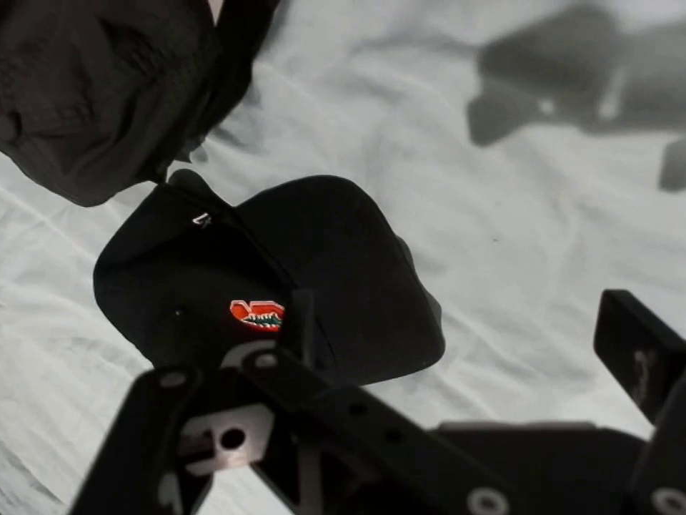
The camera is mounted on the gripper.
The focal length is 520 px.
(1) From this vantage point, how far off is the surface at <607, 415>? Answer in a sentence.
Solution: It's roughly 29.9 cm from the lens.
(2) From the orange-logoed black baseball cap located at <264, 268>, how far is the surface at <214, 167>? Tell me briefly.
Solution: ~7.9 cm
(3) How far does the camera sit from the orange-logoed black baseball cap located at <264, 268>? Answer in a sentence.
Solution: The depth is 33.7 cm.
(4) Which lies at a shorter distance from the camera: the surface at <369, 65> or the surface at <214, 167>? Answer in a sentence.
Solution: The surface at <369, 65> is closer to the camera.
(5) How much distance lies between the surface at <369, 65> and the surface at <23, 270>, point to point? Tell me briefly.
Solution: Just about 46.2 cm.
(6) Which one is closer up, the surface at <23, 270> or the surface at <326, 99>? Answer in a sentence.
Solution: The surface at <326, 99> is nearer the lens.
(7) Let me know the depth of the surface at <407, 320>. Tell me briefly.
Solution: Roughly 32.5 cm from the viewpoint.
(8) i need the depth for the surface at <396, 73>
Tell me briefly.
Solution: Depth: 25.6 cm.
